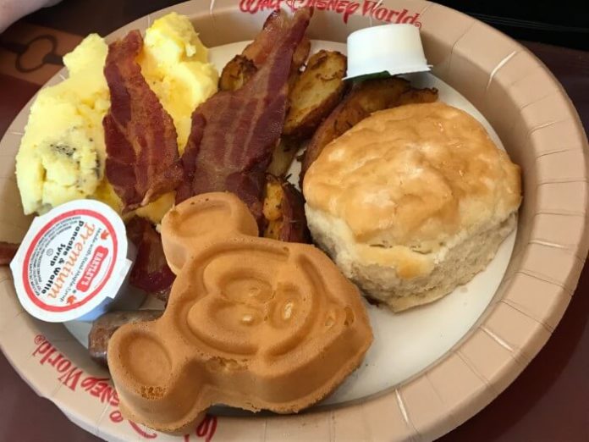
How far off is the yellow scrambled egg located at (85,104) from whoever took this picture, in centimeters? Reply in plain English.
The yellow scrambled egg located at (85,104) is at a depth of 46.7 centimeters.
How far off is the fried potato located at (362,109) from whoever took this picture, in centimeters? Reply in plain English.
The fried potato located at (362,109) is at a depth of 45.0 centimeters.
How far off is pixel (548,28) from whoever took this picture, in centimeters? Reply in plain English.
Pixel (548,28) is at a depth of 50.3 centimeters.
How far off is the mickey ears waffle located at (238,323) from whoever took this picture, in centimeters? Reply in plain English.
The mickey ears waffle located at (238,323) is at a depth of 36.5 centimeters.
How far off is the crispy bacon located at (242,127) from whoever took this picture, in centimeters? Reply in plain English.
The crispy bacon located at (242,127) is at a depth of 44.7 centimeters.
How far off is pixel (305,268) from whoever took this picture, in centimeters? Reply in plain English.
Pixel (305,268) is at a depth of 37.2 centimeters.
